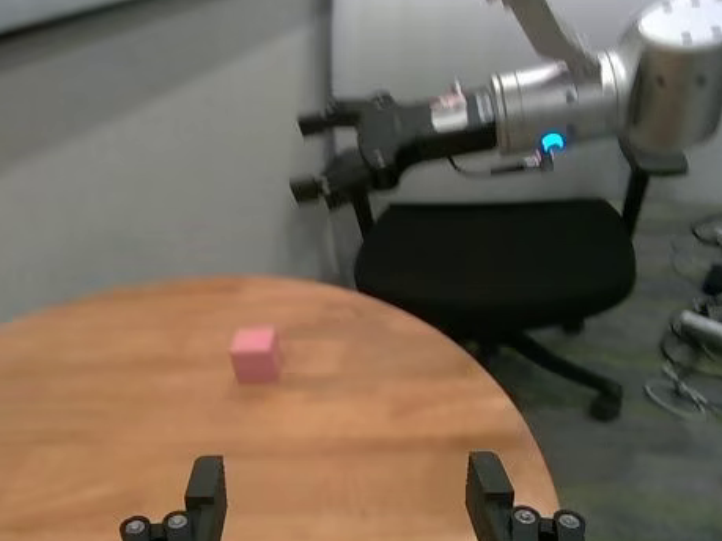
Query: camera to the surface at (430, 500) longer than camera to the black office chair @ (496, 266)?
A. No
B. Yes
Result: A
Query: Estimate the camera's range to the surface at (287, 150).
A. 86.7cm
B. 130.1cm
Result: B
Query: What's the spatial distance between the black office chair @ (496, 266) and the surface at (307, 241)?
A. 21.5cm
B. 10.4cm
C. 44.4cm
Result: C
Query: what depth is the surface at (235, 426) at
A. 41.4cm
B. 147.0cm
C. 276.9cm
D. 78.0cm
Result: A
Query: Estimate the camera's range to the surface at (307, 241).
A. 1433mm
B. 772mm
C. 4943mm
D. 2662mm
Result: A
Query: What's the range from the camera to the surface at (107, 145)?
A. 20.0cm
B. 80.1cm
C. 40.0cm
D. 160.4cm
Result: B
